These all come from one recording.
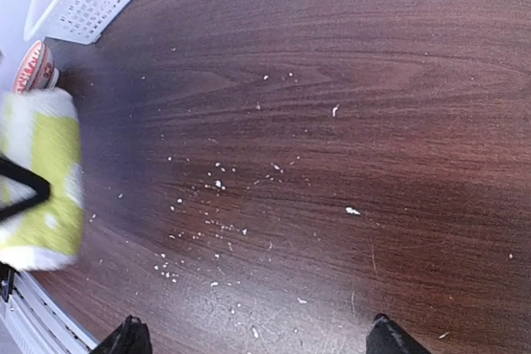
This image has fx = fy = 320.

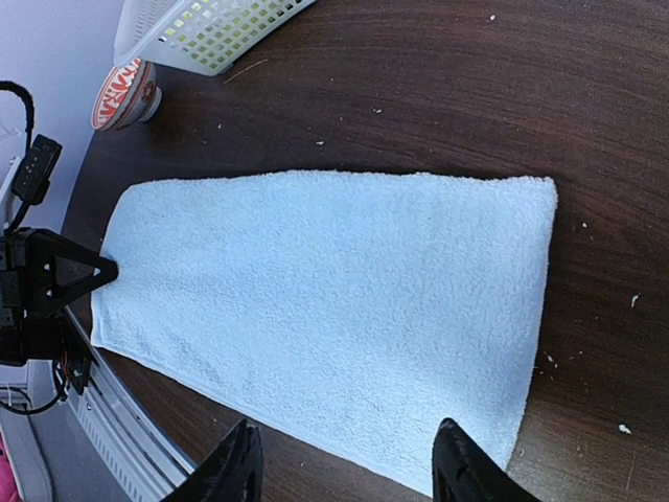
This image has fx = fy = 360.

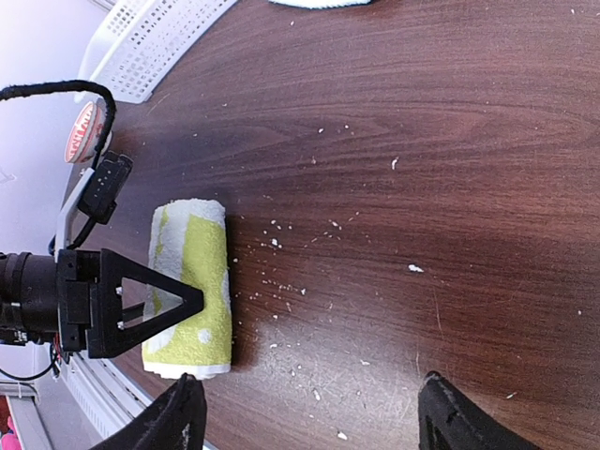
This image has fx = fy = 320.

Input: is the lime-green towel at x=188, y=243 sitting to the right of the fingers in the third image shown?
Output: Nope
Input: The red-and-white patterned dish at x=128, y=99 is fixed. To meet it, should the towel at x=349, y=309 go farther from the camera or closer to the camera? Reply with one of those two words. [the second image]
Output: Farther
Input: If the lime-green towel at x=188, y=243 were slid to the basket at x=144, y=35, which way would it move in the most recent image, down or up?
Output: Up
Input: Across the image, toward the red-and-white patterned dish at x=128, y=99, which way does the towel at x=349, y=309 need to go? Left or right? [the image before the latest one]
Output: Left
